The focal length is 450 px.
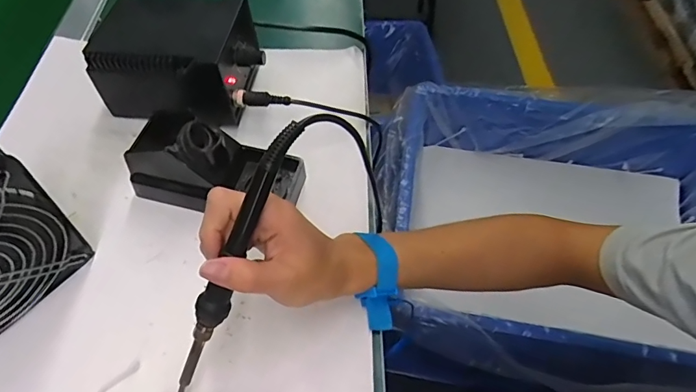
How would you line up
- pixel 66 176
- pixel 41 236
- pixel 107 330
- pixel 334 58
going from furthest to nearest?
pixel 334 58 > pixel 66 176 > pixel 107 330 > pixel 41 236

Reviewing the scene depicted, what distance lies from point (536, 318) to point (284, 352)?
1.645ft

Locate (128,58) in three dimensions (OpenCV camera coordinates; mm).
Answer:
(-206, -129, 413)

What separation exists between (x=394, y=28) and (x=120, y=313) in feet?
3.599

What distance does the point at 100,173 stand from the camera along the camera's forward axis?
44.2 cm

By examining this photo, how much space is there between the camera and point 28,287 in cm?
33.7

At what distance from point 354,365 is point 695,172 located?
71.4cm

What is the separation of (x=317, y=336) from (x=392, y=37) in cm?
106.9

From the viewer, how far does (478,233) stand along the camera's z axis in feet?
1.355

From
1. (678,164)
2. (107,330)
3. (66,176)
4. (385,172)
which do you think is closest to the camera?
(107,330)

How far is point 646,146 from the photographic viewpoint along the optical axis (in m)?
0.751

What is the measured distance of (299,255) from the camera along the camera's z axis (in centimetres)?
30.3

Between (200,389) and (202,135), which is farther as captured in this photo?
(202,135)

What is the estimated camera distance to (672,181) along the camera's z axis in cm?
80.1

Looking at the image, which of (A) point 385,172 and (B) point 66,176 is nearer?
(B) point 66,176

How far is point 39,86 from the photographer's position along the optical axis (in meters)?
0.486

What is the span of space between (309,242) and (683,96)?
68.2 cm

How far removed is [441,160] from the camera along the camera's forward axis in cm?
87.2

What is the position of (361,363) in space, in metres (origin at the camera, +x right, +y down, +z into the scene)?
(0.011, 0.133, 0.360)

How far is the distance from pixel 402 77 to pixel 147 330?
1.120 meters

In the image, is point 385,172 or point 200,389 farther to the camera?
point 385,172

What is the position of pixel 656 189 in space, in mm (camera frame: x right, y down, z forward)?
(541, -11, 822)

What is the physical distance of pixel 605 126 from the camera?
2.365 ft
